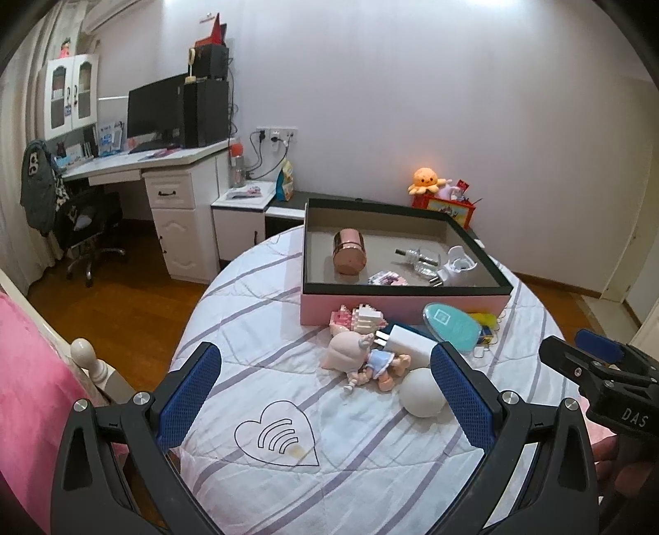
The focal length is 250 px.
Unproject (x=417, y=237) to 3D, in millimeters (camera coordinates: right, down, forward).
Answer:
(179, -63, 462)

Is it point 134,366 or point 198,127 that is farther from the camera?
point 198,127

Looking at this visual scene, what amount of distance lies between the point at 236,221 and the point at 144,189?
107.6 centimetres

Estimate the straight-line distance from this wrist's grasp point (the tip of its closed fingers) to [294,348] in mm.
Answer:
128

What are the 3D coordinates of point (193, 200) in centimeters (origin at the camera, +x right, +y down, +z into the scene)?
(-59.1, -31.9, 102.2)

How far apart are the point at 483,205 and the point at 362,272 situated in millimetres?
1475

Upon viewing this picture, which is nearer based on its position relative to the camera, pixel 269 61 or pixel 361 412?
pixel 361 412

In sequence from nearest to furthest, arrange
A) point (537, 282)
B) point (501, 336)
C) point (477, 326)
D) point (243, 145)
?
point (477, 326), point (501, 336), point (243, 145), point (537, 282)

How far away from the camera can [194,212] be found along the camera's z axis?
105.3 centimetres

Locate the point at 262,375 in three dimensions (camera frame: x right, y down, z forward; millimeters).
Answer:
(-56, 97, 217)

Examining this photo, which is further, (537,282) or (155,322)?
(537,282)

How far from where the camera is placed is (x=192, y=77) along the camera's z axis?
2.759ft

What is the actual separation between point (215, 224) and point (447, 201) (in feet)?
4.062

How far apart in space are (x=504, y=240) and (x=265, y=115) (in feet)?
5.859

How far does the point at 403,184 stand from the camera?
4.559 feet

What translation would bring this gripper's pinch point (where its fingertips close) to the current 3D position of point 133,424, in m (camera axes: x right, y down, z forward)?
(-0.054, 0.009, -0.084)

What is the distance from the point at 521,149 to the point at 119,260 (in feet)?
9.286

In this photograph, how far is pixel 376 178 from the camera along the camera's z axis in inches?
54.77

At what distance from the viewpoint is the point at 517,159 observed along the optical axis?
114.7 centimetres

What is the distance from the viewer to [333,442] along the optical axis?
6.71 inches

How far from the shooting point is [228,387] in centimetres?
20.1

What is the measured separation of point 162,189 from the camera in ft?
3.211

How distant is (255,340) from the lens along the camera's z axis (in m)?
0.249

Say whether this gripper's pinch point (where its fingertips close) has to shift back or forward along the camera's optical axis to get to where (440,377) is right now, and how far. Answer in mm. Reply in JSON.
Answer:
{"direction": "back", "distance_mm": 36}

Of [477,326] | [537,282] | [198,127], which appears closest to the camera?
[477,326]

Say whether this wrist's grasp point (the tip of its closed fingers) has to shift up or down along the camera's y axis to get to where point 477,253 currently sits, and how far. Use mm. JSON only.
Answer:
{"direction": "up", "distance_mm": 62}

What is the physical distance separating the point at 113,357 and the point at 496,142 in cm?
238.9
